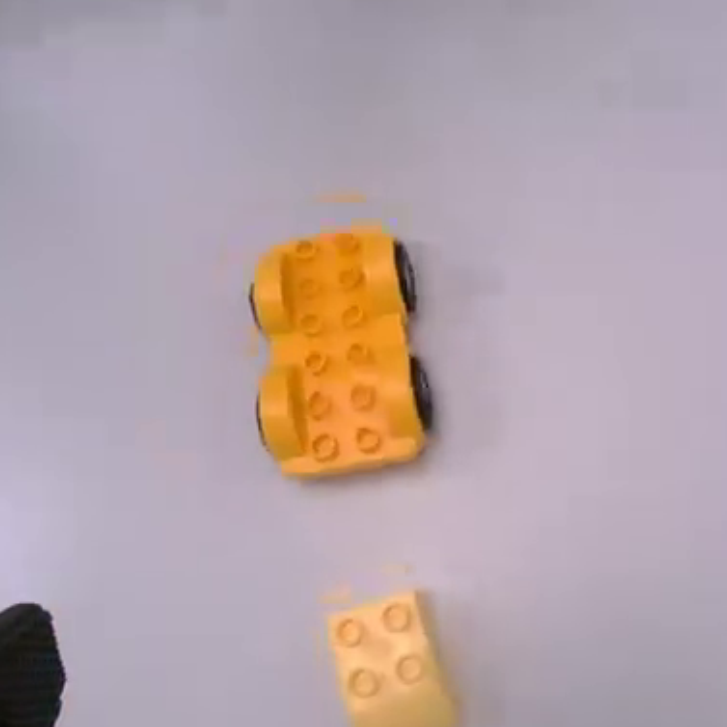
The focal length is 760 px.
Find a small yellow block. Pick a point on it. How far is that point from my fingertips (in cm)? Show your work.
Where the fingertips would meet: at (420, 643), depth ≈ 9.5 cm
Small yellow block: at (394, 685), depth ≈ 23.8 cm
Forward = object depth - fingertip depth = 23.8 - 9.5 = 14.3 cm
Right of the fingertips ≈ -0.7 cm
Down from the fingertips ≈ 6.6 cm
Straight-line distance = √(forward² + right² + down²) = √(14.3² + (-0.7)² + 6.6²) = 15.8 cm
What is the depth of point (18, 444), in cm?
31.4
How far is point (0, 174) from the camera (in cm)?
36.4
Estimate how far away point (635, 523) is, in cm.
26.1
